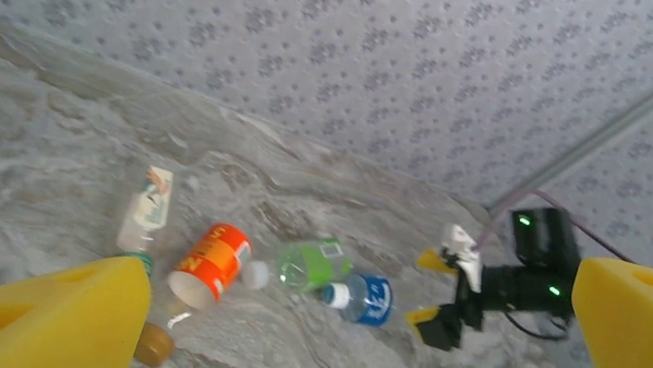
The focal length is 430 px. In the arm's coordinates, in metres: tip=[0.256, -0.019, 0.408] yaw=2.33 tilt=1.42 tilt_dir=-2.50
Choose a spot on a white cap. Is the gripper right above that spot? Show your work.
White cap: pixel (255, 272)
Where the gripper would land: below the image
Gap right in the image ≈ 0.115 m
Gap up in the image ≈ 0.239 m
Image right, in the arm's axes = (cos(yaw), sin(yaw)) = (cos(2.33), sin(2.33)) = (-0.688, 0.725)
Image up, in the arm's axes = (-sin(yaw), cos(yaw)) = (-0.725, -0.688)
Move = gap right × image right + gap up × image up = 0.115 × (-0.688, 0.725) + 0.239 × (-0.725, -0.688) = (-0.252, -0.081) m
New position = tip + move = (0.256, -0.019) + (-0.252, -0.081) = (0.004, -0.100) m
Distance to move = √((-0.252)² + (-0.081)²) = 0.265 m
Lined up (within 0.02 m)? 0.265 ≥ 0.02, so no
